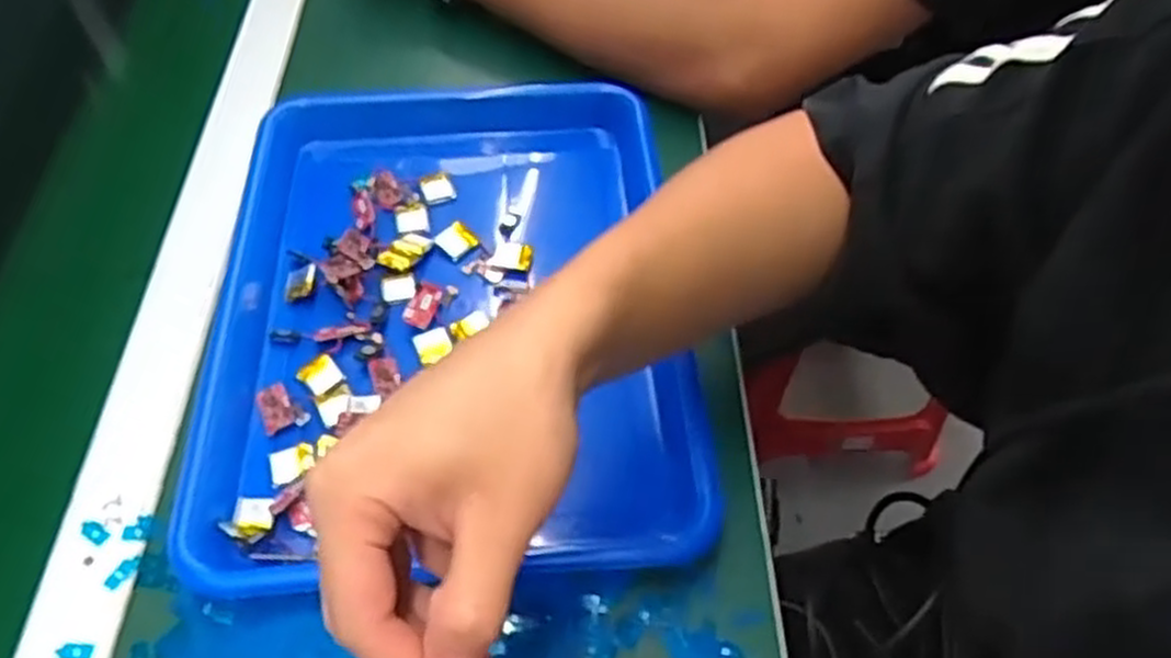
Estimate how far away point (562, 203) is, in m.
0.476
